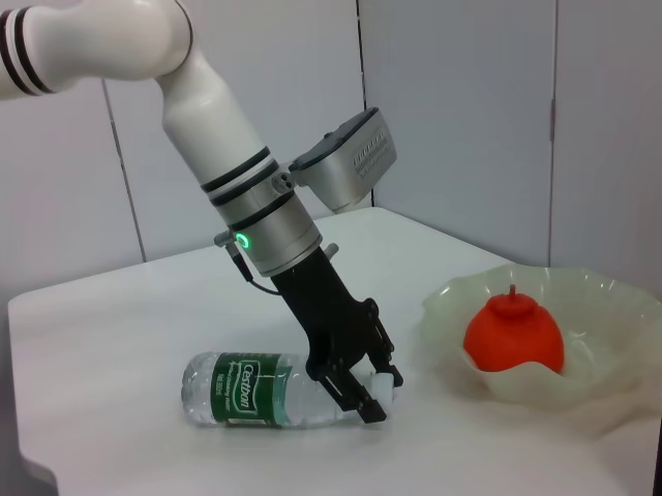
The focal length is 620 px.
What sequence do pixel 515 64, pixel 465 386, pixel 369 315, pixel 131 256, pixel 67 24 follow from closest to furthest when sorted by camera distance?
pixel 67 24 < pixel 369 315 < pixel 465 386 < pixel 515 64 < pixel 131 256

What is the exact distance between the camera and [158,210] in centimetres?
94.8

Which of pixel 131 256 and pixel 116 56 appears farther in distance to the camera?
pixel 131 256

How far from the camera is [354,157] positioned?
447mm

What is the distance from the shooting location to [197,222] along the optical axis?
0.981 m

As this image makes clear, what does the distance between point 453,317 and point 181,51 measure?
0.359 meters

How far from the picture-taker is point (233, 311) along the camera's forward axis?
0.760 meters

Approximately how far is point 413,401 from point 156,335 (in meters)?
0.323

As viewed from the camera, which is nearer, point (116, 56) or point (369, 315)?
point (116, 56)

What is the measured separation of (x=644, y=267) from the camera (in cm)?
66.3

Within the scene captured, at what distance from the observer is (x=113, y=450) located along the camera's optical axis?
0.534 meters

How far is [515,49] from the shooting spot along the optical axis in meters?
0.732

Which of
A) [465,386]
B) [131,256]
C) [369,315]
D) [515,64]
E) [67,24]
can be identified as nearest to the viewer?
[67,24]

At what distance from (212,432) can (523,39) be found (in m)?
0.538

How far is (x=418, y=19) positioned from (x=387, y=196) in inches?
11.92

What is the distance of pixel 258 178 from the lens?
1.465 ft

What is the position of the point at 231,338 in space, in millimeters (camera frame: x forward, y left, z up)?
(698, 119, -99)

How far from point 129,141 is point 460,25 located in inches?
19.00

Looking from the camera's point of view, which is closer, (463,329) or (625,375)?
(625,375)

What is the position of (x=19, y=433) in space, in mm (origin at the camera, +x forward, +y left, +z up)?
(567, 286, -165)

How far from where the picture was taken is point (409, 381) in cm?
58.5

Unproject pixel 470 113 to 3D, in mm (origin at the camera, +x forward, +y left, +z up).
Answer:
(830, -174, 180)

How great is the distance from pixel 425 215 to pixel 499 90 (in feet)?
0.860
